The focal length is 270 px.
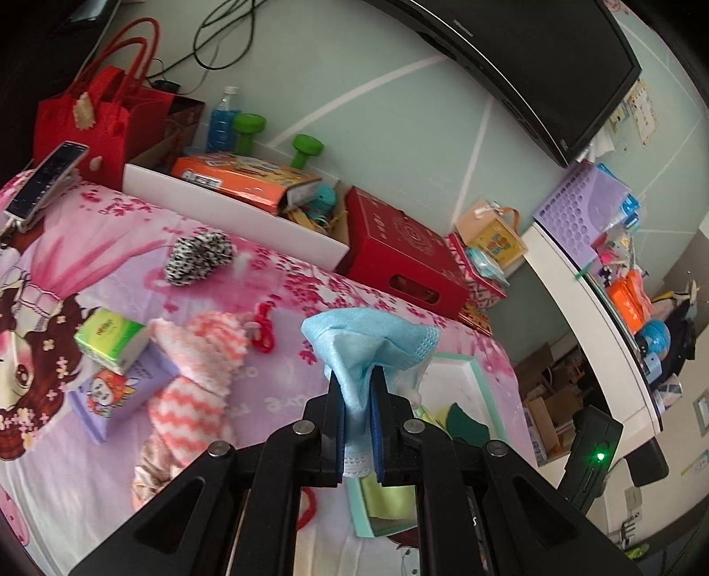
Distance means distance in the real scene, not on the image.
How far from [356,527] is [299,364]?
0.19 meters

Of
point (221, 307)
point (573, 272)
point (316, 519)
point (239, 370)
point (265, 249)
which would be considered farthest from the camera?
point (573, 272)

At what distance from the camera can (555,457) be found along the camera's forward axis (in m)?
0.50

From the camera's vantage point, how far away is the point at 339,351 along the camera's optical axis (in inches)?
4.51

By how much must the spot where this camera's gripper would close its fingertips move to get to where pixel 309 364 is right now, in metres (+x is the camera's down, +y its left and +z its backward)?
(0.035, 0.052, -0.181)

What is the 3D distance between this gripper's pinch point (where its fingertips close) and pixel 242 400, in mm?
163

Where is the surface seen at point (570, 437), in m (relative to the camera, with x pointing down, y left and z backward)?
(0.807, -1.317, -1.109)

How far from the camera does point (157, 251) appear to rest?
27.2 centimetres

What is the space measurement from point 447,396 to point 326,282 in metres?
0.27

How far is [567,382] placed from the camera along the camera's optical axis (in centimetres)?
143.1

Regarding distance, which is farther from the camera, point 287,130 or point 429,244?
point 429,244

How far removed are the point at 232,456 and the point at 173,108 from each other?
1.905 ft

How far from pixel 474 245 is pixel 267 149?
635 millimetres

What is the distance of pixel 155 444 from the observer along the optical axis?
0.15 m

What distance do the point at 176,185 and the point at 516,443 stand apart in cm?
75.9

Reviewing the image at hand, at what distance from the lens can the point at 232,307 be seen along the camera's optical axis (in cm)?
29.8

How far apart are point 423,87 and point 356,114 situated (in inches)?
7.36

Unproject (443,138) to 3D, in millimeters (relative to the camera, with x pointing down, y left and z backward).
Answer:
(-442, -239, -597)

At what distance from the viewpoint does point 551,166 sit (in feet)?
2.08

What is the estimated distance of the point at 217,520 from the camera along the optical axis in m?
0.04

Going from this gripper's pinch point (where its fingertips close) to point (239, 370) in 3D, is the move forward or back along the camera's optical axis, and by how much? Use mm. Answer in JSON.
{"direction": "forward", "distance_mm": 127}

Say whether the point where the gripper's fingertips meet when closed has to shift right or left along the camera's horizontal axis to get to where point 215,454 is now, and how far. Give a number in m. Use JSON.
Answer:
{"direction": "left", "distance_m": 0.038}

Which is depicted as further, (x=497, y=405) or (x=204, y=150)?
(x=204, y=150)

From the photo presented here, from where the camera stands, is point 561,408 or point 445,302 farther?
point 561,408

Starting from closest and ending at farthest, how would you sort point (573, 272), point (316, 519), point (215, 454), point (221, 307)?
point (215, 454), point (316, 519), point (221, 307), point (573, 272)

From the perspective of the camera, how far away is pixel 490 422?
40.0 centimetres

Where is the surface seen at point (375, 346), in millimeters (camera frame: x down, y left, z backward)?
(18, -10, -118)
